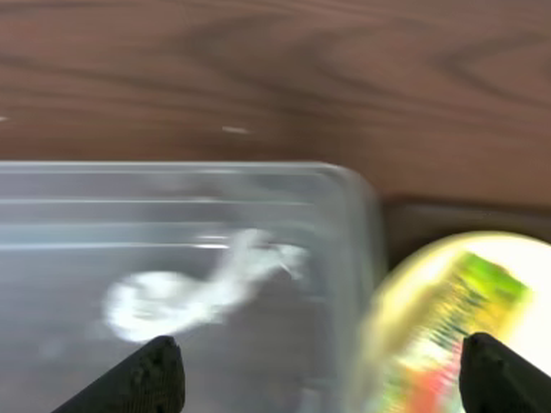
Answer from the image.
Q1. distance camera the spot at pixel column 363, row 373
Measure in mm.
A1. 259

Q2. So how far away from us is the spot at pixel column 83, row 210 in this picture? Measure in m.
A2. 0.296

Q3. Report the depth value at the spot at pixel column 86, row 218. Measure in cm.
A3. 29.4

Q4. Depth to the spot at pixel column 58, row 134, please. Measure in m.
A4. 0.316

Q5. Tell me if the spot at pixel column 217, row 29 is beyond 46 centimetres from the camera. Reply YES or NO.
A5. NO.

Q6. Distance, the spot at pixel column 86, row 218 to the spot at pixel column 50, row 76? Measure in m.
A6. 0.111

